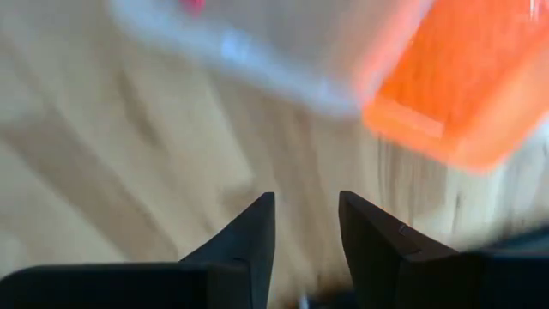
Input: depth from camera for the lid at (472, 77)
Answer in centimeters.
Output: 20.3 cm
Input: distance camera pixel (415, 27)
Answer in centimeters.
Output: 17.5 cm
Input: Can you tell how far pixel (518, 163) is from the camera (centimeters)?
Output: 27.5 cm
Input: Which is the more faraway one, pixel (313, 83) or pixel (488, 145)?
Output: pixel (488, 145)
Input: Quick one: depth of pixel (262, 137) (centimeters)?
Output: 20.6 cm
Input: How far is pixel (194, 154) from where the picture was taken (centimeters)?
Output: 20.3 cm
